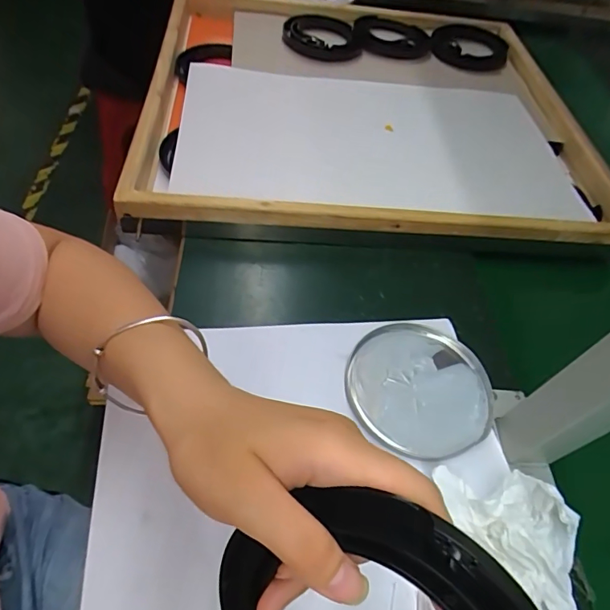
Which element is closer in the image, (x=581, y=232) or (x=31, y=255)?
(x=31, y=255)

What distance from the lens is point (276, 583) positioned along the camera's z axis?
187 mm

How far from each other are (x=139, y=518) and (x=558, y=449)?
1.037ft

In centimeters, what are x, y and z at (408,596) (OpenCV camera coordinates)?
(7.1, 20.2, 31.7)

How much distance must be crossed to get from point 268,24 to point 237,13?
75 mm

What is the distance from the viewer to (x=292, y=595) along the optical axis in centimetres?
18.8

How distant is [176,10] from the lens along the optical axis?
30.93 inches

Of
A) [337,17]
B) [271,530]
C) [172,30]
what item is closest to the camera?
[271,530]

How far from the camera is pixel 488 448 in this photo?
386 mm

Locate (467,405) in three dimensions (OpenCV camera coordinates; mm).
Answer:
(144, 90, 416)

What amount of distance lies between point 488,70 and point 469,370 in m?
0.590

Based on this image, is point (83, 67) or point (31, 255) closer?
point (31, 255)

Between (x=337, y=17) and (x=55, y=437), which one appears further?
(x=55, y=437)

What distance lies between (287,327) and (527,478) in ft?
0.768

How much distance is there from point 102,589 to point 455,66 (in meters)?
0.850

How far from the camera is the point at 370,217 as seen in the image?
504mm

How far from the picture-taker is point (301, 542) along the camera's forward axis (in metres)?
0.161

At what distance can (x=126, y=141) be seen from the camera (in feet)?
4.157

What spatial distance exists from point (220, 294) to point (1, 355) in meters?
0.922

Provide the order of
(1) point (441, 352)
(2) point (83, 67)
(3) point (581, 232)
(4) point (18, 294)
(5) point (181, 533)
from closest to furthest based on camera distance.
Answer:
(4) point (18, 294) < (5) point (181, 533) < (1) point (441, 352) < (3) point (581, 232) < (2) point (83, 67)

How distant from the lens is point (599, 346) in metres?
0.301

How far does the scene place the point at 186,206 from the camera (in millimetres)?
473

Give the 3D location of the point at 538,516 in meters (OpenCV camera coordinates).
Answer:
(0.177, 0.161, 0.355)
